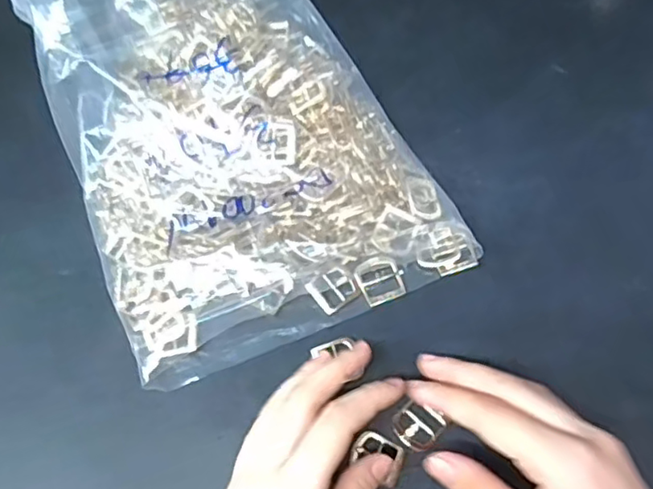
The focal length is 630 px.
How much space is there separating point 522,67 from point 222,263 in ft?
0.82

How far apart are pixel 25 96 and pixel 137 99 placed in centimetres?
10.8

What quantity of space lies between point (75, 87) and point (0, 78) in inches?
3.52

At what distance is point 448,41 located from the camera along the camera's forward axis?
0.46 meters

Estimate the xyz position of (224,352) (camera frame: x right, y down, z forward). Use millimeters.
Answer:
(-59, 62, 353)

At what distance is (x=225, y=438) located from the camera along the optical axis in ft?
1.07

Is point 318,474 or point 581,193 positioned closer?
point 318,474

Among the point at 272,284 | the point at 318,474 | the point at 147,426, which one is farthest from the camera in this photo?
the point at 272,284

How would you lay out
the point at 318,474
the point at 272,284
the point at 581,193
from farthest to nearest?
1. the point at 581,193
2. the point at 272,284
3. the point at 318,474

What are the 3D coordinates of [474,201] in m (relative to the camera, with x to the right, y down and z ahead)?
(0.090, -0.025, 0.397)

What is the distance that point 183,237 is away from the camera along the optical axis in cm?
36.1

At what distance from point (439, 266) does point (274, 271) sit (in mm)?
98

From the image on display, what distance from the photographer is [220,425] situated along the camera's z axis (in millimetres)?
331

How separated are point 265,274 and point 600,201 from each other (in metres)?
0.21

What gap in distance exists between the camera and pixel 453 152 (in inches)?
16.34

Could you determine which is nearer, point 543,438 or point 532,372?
point 543,438

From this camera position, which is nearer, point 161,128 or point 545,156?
point 161,128

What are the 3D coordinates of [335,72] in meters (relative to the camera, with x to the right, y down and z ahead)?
(0.005, -0.113, 0.432)

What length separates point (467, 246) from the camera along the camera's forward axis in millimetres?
380

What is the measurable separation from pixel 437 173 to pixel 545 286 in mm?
95

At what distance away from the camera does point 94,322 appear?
35.4 cm

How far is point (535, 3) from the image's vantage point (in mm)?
481

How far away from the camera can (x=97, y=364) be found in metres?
0.34
